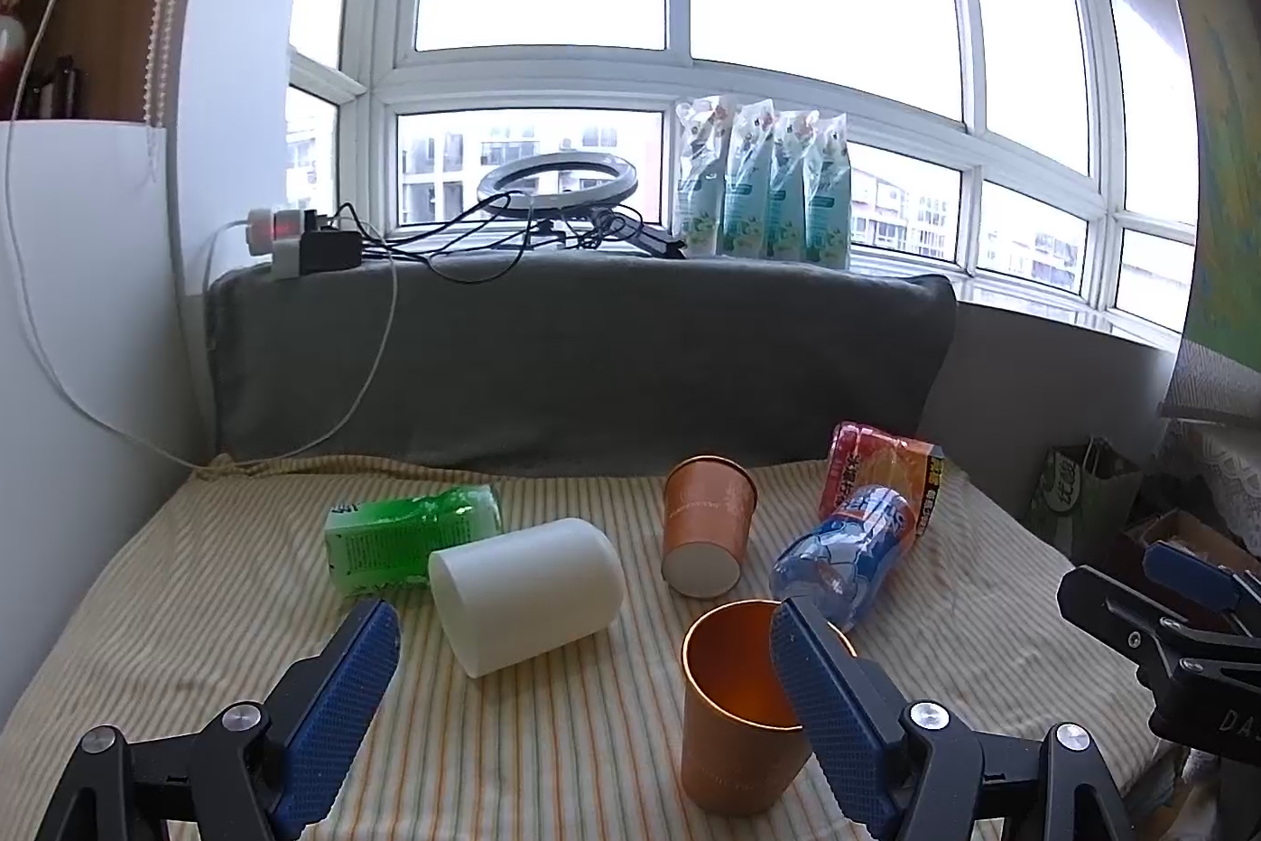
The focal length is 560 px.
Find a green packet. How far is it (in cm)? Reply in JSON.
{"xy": [405, 527], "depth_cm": 33.7}
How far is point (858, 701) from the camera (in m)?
0.074
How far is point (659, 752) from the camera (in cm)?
24.6
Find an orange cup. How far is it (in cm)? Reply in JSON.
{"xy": [734, 742], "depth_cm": 17.7}
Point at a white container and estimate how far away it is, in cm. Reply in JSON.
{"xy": [527, 593], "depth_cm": 27.9}
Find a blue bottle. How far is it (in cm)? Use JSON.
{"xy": [846, 555], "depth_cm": 29.7}
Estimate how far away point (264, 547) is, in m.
0.391
